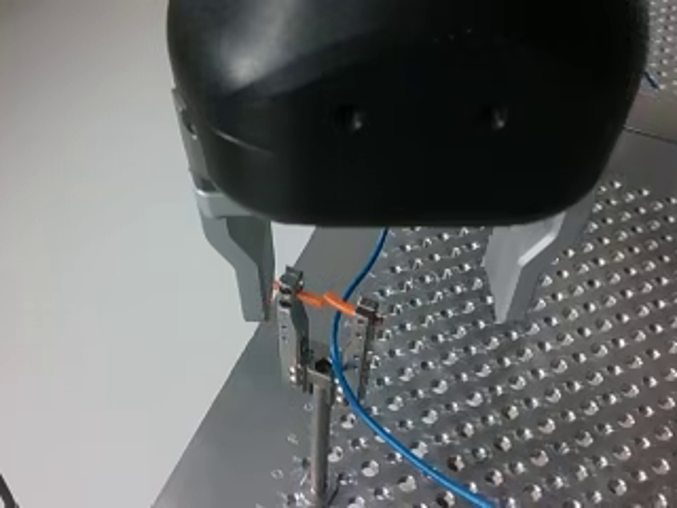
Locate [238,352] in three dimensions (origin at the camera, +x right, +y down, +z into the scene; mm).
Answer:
(-60, 59, 381)

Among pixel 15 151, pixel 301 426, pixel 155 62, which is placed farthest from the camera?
pixel 155 62

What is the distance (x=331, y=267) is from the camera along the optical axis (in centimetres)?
41.5

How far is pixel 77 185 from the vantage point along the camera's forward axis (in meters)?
0.470

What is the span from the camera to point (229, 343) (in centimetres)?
38.4

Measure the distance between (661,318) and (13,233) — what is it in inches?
16.68

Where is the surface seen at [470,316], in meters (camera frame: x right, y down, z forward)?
(0.081, 0.038, 0.392)

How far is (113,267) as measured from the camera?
0.420m

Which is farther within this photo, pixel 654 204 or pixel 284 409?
pixel 654 204

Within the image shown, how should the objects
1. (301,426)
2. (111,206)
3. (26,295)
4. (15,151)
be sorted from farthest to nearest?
1. (15,151)
2. (111,206)
3. (26,295)
4. (301,426)

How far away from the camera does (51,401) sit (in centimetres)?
35.6

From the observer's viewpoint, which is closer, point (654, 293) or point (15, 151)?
point (654, 293)

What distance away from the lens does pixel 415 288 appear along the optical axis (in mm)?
405

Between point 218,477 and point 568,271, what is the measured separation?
252 mm

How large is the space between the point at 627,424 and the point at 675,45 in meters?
0.403

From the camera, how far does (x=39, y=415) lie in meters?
0.350

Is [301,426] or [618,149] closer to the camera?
[301,426]

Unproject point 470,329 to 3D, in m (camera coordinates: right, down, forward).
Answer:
(0.080, 0.045, 0.387)

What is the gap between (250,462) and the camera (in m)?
0.328

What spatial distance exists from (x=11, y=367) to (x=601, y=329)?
0.352 m

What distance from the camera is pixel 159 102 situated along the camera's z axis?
0.541 metres

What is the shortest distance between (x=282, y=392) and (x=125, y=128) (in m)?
0.276

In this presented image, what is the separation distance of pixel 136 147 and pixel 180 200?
7.2 cm
